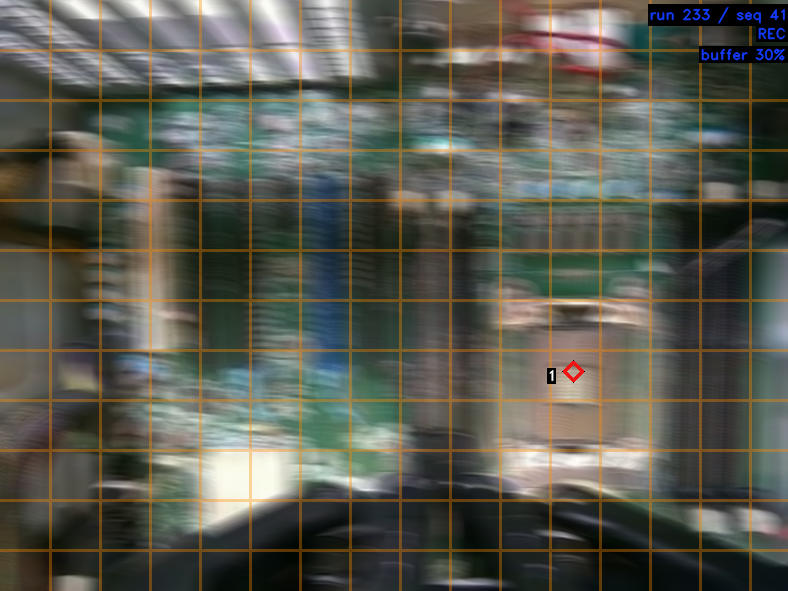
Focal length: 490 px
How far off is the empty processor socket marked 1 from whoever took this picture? About 23.1 cm.
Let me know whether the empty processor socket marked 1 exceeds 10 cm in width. No.
